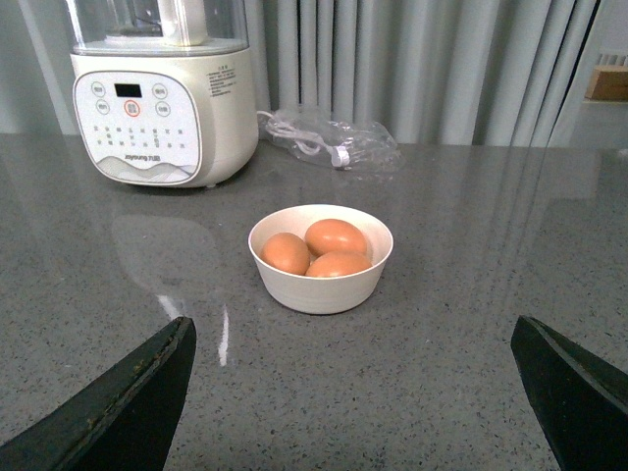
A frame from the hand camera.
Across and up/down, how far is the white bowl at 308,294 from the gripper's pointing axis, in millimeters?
Go 13 millimetres to the left and 112 millimetres down.
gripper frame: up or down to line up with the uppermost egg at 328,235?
Shift down.
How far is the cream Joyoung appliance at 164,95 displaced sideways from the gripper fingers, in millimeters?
Something like 177 millimetres to the left.
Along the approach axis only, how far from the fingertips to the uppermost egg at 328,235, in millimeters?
That'd be 228 millimetres.
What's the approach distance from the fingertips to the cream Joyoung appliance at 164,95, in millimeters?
377 millimetres ahead.
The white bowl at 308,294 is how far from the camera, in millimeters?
About 292 millimetres from the camera.
